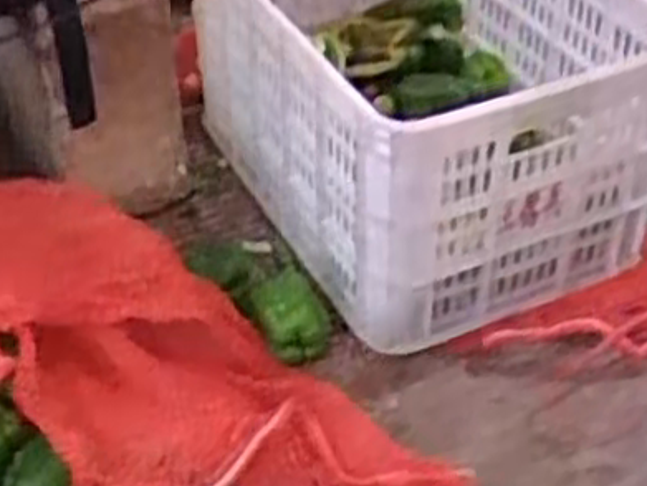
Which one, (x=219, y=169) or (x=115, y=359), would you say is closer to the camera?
(x=115, y=359)

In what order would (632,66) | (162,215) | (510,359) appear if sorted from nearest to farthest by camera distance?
(632,66) → (510,359) → (162,215)

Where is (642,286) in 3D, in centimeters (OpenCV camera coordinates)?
(32.8, 4.5, 117.2)

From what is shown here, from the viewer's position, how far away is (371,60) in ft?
4.281

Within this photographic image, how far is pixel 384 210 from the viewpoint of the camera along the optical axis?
1.032m

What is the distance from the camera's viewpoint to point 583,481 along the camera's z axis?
40.25 inches

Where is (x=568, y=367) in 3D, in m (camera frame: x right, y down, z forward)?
(0.237, 0.121, 1.103)

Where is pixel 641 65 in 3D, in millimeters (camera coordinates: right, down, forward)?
(284, -159, 1019)

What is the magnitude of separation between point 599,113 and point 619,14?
0.422 feet

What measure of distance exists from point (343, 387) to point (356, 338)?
0.091m

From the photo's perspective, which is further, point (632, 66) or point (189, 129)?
point (189, 129)

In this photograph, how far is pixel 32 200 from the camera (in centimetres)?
112.1

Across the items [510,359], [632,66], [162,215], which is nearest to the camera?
[632,66]

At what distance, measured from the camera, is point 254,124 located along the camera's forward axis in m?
1.301

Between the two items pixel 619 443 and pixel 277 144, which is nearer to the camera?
pixel 619 443

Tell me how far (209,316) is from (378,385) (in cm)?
17.5

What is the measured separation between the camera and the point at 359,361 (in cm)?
112.2

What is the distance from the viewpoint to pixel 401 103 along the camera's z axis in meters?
1.266

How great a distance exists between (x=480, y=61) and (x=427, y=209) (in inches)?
12.96

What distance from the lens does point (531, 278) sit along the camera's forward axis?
1.148 meters

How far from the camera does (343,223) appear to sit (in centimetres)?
110.5

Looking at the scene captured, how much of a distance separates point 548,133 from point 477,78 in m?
0.292

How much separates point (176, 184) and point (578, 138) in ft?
1.644
